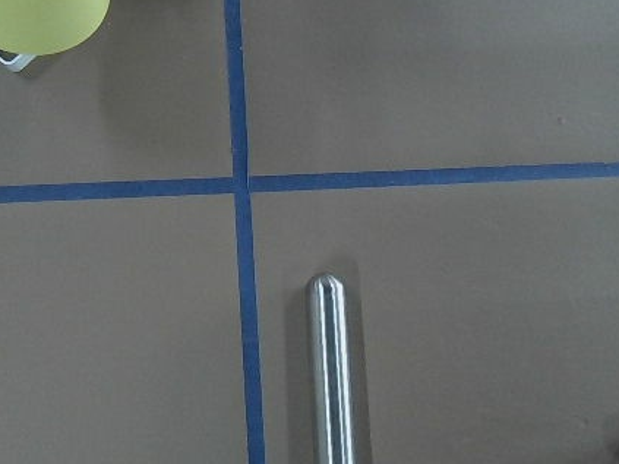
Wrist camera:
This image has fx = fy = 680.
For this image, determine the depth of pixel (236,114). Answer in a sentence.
The distance between the lens and pixel (236,114) is 41.3 cm.

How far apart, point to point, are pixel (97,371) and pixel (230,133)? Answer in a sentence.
The distance of pixel (97,371) from pixel (230,133) is about 16.0 cm.

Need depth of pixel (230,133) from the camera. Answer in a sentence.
The photo places pixel (230,133) at a depth of 41.2 cm.

